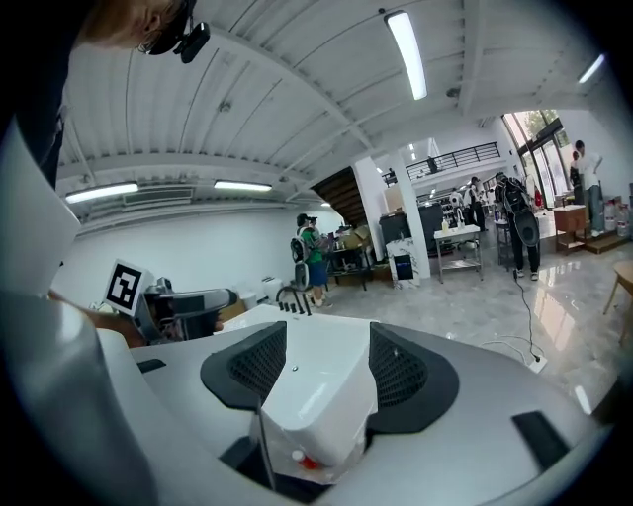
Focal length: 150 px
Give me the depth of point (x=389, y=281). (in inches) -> 113.8 in
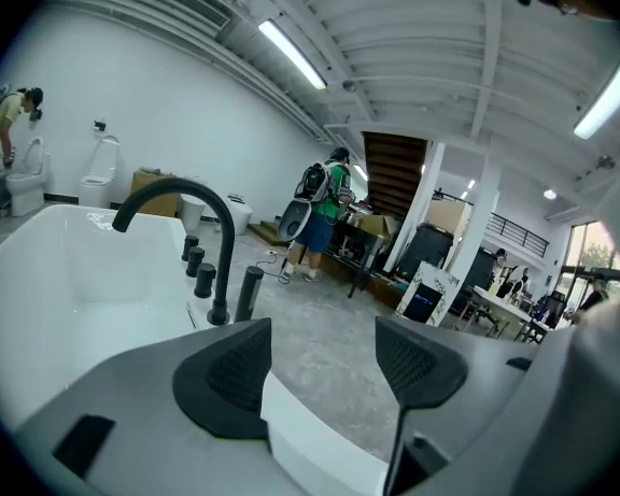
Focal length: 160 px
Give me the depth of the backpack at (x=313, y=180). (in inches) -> 60.6 in
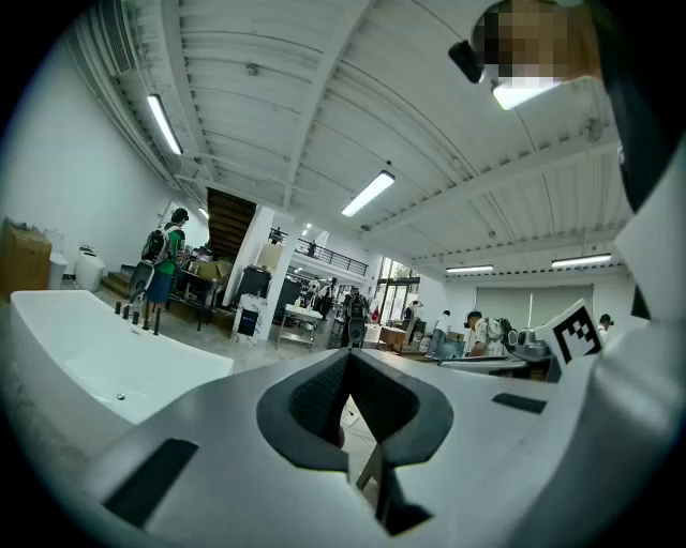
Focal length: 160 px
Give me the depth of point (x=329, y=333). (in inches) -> 151.0 in
